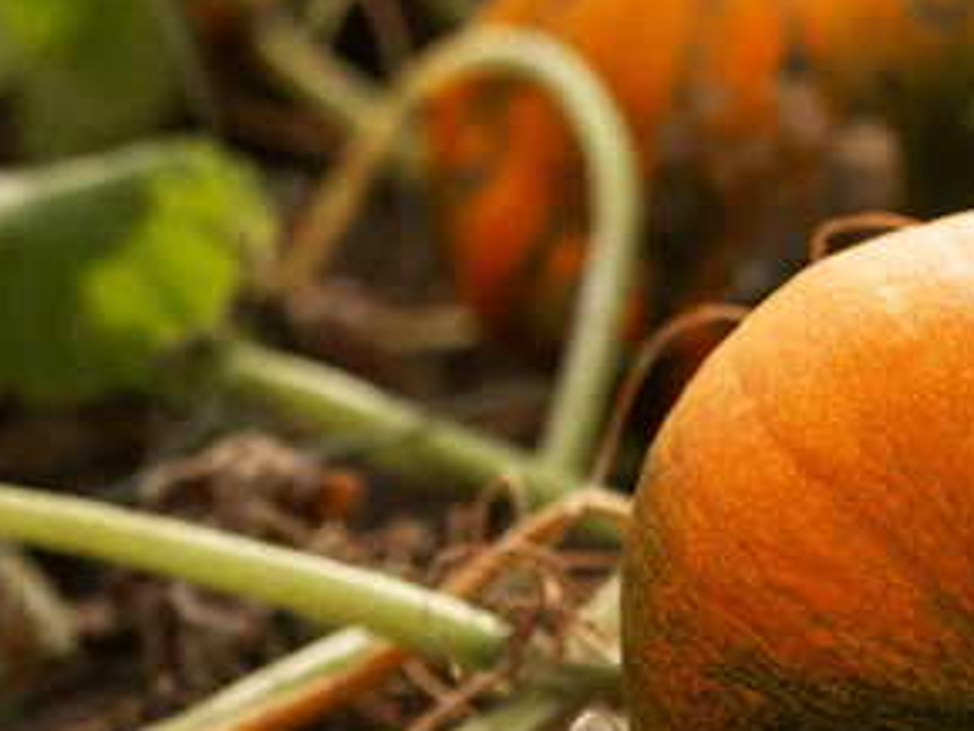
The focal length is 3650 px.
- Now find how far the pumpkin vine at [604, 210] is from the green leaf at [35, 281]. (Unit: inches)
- The distance is about 8.0 inches.
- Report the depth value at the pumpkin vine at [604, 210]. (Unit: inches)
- Depth: 49.9 inches.
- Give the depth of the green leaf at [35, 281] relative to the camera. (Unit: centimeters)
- It's 128.4 centimeters away.
